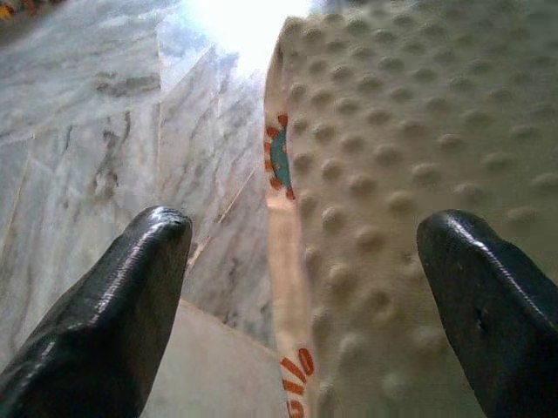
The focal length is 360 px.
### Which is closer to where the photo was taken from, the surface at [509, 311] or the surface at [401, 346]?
surface at [509, 311]

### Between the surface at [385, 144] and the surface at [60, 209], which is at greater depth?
surface at [60, 209]

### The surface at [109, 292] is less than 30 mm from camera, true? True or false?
False

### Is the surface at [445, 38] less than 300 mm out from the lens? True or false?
True

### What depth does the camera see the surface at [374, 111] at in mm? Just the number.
162

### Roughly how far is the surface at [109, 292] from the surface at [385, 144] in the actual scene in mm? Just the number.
123

